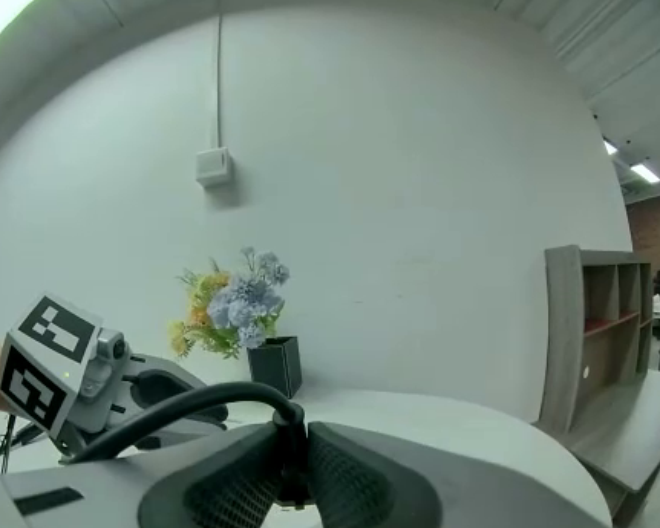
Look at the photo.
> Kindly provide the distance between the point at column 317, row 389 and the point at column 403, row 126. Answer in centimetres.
77.8
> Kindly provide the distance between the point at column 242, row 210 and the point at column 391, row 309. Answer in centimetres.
47.2
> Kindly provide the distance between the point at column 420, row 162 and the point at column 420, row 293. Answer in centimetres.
37.8
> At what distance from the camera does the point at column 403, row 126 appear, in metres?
0.679
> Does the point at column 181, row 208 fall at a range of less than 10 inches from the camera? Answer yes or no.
No.
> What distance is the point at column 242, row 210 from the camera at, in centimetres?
58.8
